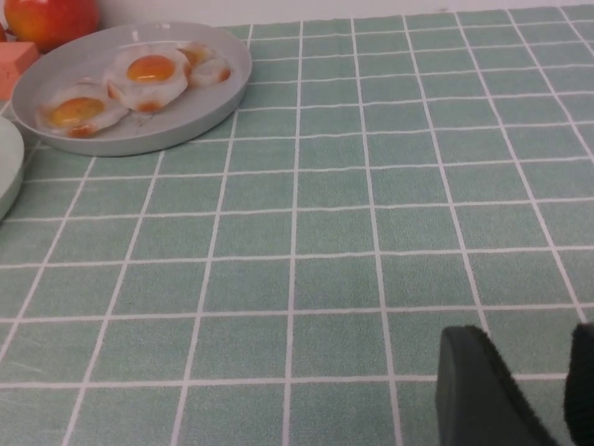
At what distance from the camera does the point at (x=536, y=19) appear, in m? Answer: 0.508
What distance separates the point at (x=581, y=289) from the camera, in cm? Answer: 28.1
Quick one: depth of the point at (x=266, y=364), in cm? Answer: 26.4
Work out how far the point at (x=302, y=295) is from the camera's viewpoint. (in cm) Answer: 29.4
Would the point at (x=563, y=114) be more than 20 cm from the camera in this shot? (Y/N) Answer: Y
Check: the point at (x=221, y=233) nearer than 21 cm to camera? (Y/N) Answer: N
